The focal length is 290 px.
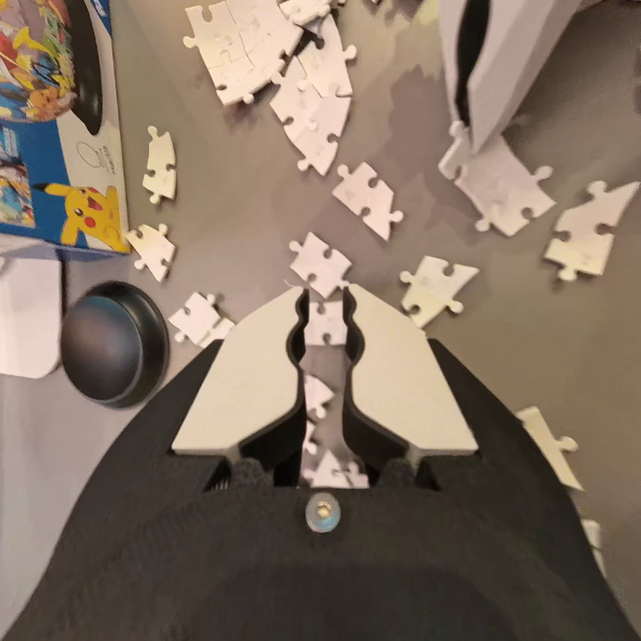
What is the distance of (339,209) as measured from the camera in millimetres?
159

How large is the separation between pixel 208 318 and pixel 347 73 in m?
0.159

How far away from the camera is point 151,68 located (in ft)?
0.602

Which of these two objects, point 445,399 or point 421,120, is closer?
point 445,399

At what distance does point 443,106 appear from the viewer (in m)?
0.140

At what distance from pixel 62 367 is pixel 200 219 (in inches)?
6.33

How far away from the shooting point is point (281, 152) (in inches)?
6.49

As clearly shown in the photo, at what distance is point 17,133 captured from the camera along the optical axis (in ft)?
0.461

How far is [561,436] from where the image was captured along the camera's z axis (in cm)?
13.9

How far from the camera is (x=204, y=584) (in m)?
0.043

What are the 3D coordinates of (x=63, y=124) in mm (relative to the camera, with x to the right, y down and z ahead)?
(-143, -110, 160)

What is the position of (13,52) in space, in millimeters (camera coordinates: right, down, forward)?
(-150, -132, 140)

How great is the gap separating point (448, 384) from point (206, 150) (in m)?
0.191

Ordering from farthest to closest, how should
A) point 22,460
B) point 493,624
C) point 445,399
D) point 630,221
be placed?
point 22,460 > point 630,221 > point 445,399 > point 493,624

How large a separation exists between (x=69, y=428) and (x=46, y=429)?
25 mm

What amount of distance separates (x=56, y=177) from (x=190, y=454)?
181 mm

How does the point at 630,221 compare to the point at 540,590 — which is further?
the point at 630,221

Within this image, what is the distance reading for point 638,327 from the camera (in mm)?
127

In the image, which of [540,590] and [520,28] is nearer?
[540,590]

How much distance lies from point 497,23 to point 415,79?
0.206 ft

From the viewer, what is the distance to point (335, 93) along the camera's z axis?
15.0cm

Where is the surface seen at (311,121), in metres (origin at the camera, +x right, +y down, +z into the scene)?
(-0.004, -0.112, 0.157)

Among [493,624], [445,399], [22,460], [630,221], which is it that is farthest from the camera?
[22,460]
